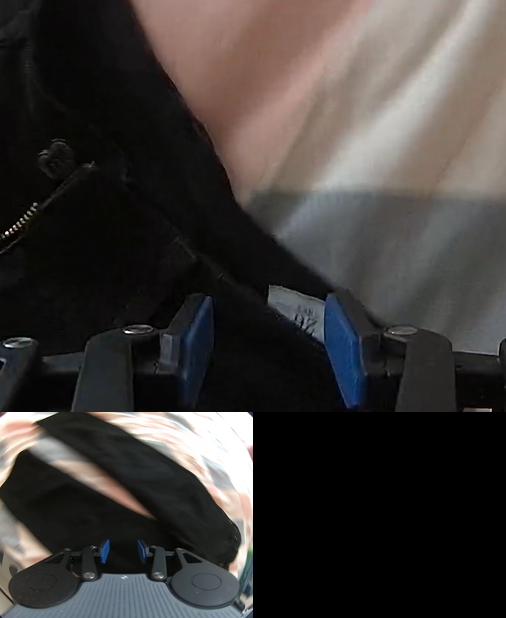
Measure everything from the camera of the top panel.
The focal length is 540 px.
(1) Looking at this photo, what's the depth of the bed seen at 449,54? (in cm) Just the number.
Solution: 17.9
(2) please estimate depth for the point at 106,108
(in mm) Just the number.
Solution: 205
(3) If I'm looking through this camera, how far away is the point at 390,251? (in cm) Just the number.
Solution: 18.0
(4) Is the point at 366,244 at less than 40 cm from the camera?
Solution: yes
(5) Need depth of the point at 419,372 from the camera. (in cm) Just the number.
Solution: 8.2
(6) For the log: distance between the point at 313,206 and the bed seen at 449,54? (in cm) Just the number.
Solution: 7.2
